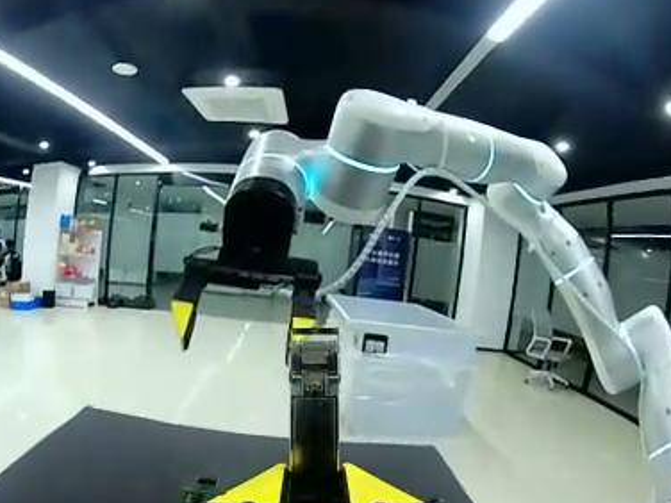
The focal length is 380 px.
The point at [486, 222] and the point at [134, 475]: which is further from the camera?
the point at [486, 222]
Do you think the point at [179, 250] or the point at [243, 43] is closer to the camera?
the point at [243, 43]
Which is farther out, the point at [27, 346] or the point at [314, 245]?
the point at [314, 245]
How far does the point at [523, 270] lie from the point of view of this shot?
~5.46 metres
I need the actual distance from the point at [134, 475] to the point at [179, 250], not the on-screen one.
~5.70 metres
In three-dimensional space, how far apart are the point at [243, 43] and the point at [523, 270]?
~5.02 metres
